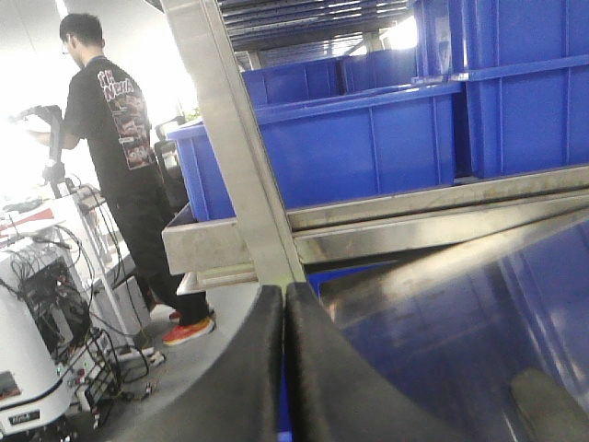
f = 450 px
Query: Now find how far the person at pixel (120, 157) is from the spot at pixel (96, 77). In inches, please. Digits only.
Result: 13.0
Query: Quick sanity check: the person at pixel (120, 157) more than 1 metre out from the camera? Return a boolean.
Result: true
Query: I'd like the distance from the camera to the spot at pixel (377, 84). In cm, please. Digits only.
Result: 106.4
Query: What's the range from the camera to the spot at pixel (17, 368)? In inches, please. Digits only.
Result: 62.6
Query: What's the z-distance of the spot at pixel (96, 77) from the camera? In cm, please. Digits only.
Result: 186.0
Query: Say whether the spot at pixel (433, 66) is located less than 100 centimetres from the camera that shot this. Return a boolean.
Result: true
